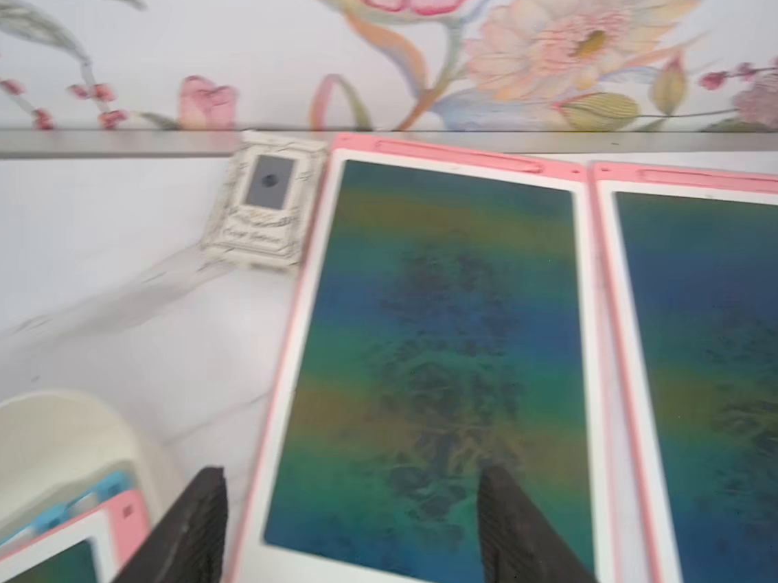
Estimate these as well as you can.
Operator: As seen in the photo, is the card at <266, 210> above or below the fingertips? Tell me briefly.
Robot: The card at <266, 210> appears above the fingertips in the photo.
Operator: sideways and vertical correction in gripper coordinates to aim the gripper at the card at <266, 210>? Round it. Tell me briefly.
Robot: Move 0.06 m left and 0.04 m down.
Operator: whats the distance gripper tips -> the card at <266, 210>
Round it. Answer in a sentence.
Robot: The gap from the gripper tips to the card at <266, 210> is around 0.23 m.
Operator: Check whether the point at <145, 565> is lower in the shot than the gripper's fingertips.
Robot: Yes.
